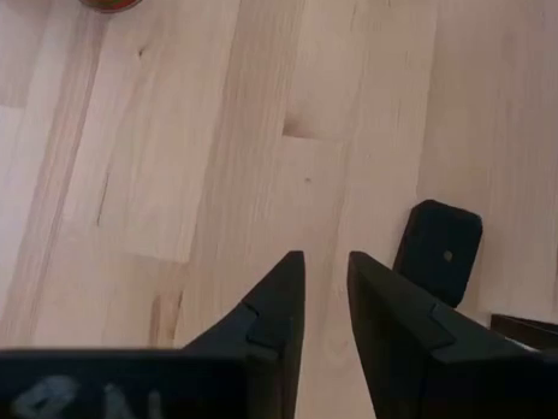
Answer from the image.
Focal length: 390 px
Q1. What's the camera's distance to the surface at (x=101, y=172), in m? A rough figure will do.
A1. 0.27 m.

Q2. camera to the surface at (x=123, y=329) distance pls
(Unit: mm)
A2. 259 mm.

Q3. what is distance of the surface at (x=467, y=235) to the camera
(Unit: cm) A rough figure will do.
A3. 23 cm.

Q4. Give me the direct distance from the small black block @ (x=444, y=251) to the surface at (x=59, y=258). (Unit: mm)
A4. 253 mm.

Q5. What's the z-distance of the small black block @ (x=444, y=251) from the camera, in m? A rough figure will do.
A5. 0.23 m.

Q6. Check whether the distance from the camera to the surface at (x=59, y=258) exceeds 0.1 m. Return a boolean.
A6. True

